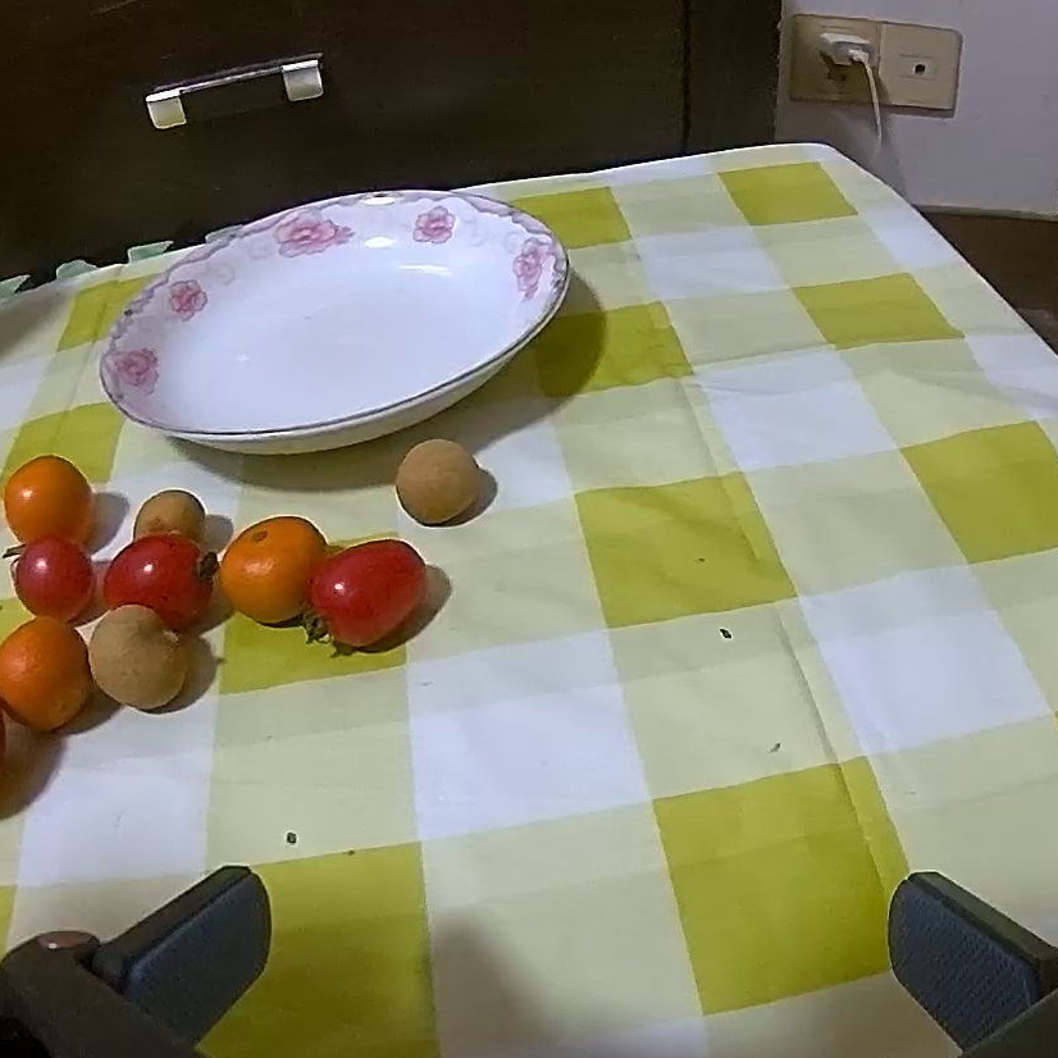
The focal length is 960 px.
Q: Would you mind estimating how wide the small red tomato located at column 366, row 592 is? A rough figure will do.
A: I'd estimate 31 mm.
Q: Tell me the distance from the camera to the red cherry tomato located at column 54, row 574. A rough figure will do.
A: I'd estimate 264 mm.
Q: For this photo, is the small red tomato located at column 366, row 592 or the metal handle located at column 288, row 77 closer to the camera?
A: The small red tomato, by the look of it.
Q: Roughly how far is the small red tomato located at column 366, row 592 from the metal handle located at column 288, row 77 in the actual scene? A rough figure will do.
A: Best guess: 300 mm.
